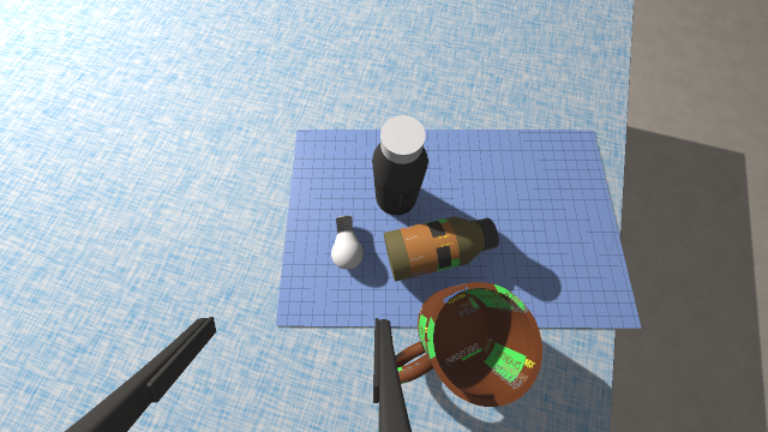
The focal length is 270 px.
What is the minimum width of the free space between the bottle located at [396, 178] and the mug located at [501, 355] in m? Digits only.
0.082

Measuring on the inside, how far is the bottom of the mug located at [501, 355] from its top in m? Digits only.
0.077

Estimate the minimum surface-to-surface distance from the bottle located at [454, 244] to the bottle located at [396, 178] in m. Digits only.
0.020

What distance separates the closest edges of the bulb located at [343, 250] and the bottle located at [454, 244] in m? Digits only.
0.023

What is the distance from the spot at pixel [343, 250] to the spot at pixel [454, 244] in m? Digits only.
0.099

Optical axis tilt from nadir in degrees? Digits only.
16

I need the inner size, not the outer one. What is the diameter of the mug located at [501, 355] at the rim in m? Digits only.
0.066

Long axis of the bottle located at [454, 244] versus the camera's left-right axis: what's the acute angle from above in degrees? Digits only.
13

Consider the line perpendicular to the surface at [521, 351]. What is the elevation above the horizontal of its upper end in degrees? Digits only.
1

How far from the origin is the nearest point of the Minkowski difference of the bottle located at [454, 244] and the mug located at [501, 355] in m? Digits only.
0.016

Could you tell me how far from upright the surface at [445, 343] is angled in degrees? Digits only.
90

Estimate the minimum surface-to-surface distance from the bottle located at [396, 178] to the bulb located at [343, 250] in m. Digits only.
0.031

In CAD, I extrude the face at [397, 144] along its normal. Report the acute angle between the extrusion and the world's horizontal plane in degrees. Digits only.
90

